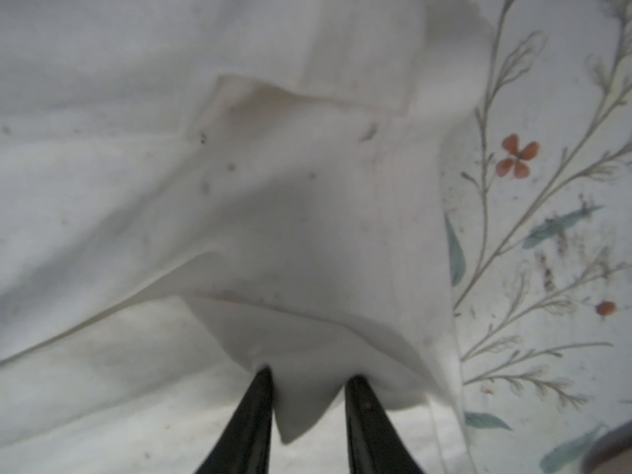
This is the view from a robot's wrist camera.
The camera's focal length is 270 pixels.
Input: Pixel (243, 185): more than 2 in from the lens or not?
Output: Yes.
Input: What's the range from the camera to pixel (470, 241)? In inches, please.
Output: 3.7 in.
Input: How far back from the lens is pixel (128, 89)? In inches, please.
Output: 2.8 in.
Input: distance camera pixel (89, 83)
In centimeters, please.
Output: 7.1 cm.
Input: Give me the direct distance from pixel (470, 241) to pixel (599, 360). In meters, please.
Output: 0.076 m.
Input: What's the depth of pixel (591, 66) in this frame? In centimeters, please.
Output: 8.3 cm.
